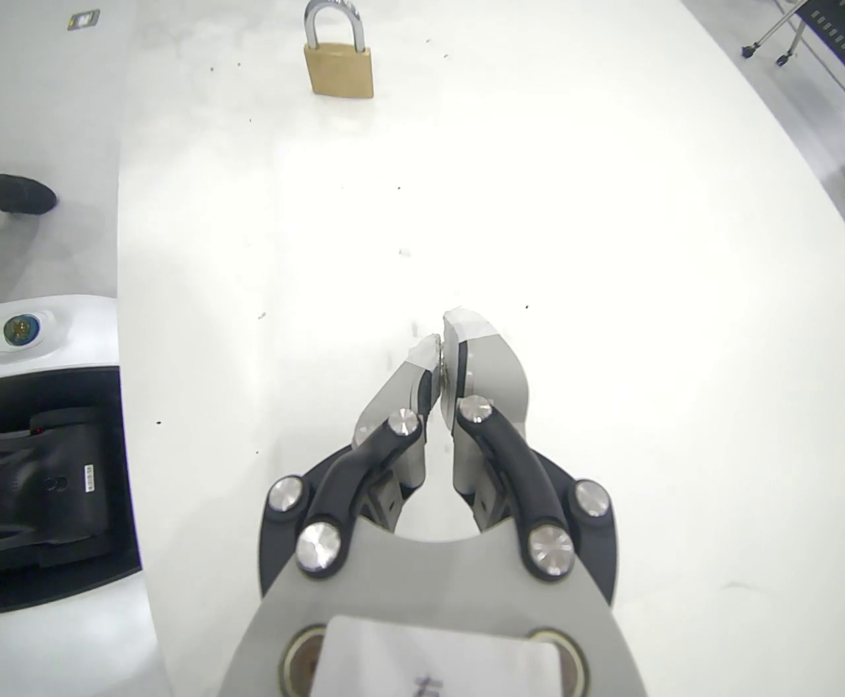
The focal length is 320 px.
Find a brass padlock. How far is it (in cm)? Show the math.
Location: (338, 68)
Edges: (304, 51), (365, 47)
Size in pixels = √((365 - 304)² + (51 - 47)²) = 61 px
Actual size ≈ 4.2 cm
Depth = focal length × actual size / size in pixels = 320 × 4.2 / 61 = 22.0 cm
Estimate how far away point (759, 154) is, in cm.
26.4
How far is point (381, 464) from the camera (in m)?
0.076
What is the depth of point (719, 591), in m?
0.157
